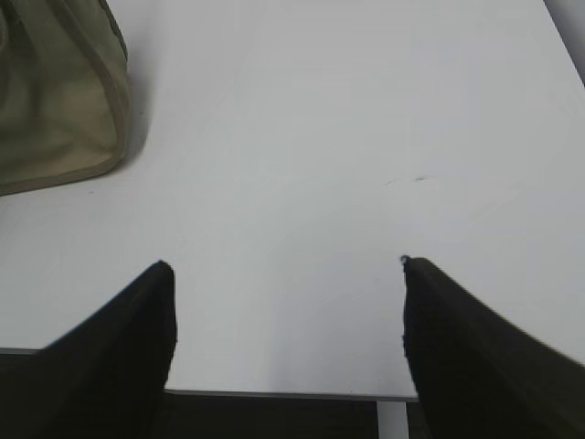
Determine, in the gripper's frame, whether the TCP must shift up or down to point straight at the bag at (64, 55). up
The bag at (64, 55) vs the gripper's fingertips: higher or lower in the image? higher
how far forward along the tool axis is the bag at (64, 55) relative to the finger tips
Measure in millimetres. 264 mm
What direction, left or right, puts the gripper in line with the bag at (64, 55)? left
